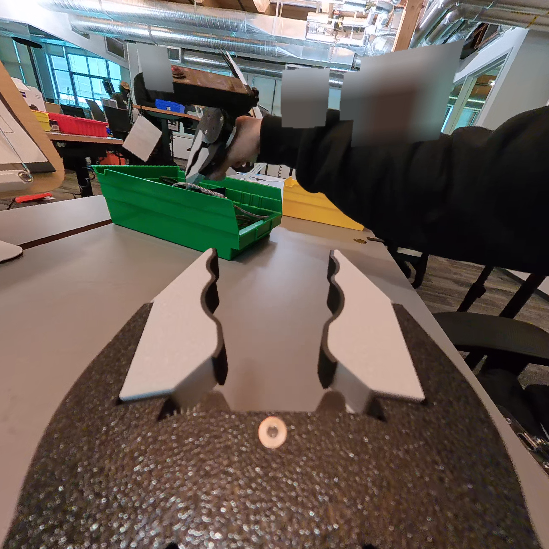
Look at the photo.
**Question:** Is the point at 93,380 nearer to the camera than the point at 180,248, or the other way round?
**Answer:** the point at 93,380

**Question:** Can you tell how far the point at 381,11 is from the camera, in metres?
**Answer:** ~2.86 meters

**Question:** how far apart the point at 171,105 and the point at 93,380
(in metres)
**Answer:** ~3.70 meters

**Question:** Depth to the point at 79,179, please. (in metres)
**Answer:** ~1.97 meters

**Question:** depth of the point at 285,206
(in metres)
**Answer:** ~0.73 meters

**Question:** Can you see whether the point at 171,105 or the point at 159,11 is farther from the camera?
**Answer:** the point at 159,11

